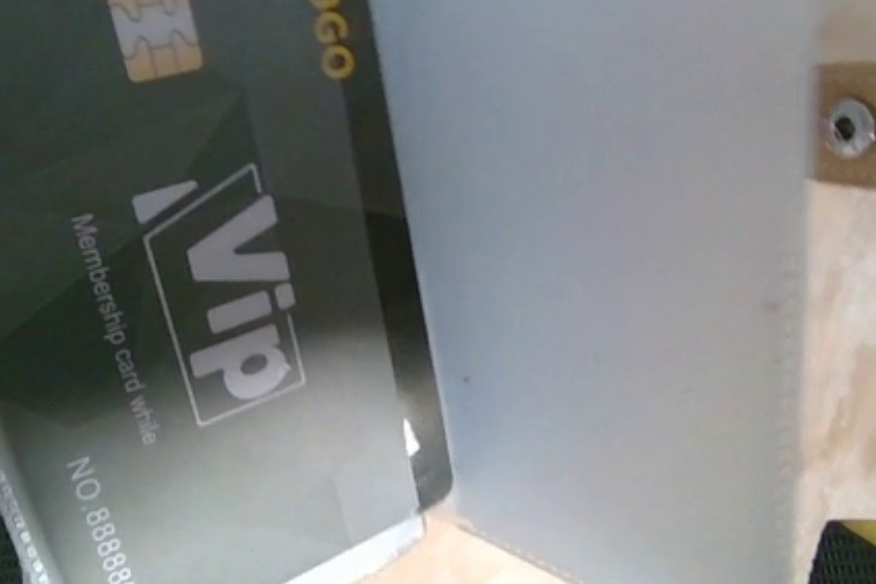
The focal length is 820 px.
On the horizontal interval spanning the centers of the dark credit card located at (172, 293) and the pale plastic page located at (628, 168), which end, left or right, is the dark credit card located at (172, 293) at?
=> Left.
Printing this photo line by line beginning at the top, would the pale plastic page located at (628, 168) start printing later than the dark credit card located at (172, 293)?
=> No.
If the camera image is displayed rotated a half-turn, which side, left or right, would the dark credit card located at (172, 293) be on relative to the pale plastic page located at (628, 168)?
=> Right.
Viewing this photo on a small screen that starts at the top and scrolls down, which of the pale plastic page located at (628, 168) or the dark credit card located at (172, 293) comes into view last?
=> The dark credit card.
